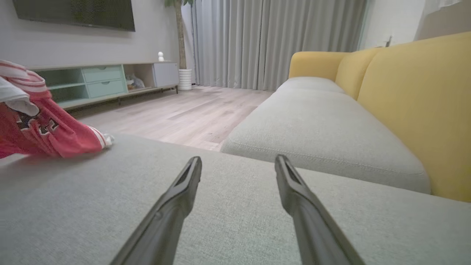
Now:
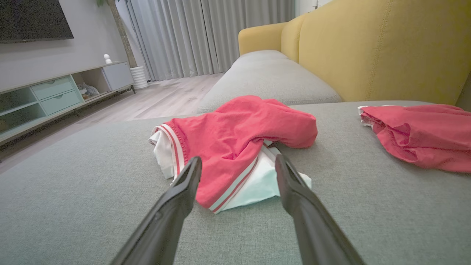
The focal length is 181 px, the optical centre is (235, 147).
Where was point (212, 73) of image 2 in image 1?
[256, 88]
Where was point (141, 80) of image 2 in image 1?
[187, 82]
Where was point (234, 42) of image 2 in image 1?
[285, 62]
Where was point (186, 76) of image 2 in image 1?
[229, 87]
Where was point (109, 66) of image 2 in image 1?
[160, 63]
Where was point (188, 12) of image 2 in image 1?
[246, 26]
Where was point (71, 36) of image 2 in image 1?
[133, 30]
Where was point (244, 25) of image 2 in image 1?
[300, 48]
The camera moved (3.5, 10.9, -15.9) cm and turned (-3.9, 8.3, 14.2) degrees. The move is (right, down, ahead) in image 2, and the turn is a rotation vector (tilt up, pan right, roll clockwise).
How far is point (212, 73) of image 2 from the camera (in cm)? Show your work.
In image 1: (256, 88)
Lens distortion: small
Corrected for the turn = (256, 88) rotated by (3.9, -8.3, -14.2) degrees = (213, 74)
Disparity in x = 213 - 212 = 1 px, too small to triangulate
Depth by eye ~ 376.0 cm
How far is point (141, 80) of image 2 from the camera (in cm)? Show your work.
In image 1: (187, 82)
Lens distortion: small
Corrected for the turn = (187, 82) rotated by (3.9, -8.3, -14.2) degrees = (138, 82)
Disparity in x = 138 - 141 = -3 px, too small to triangulate
Depth by eye ~ 321.5 cm
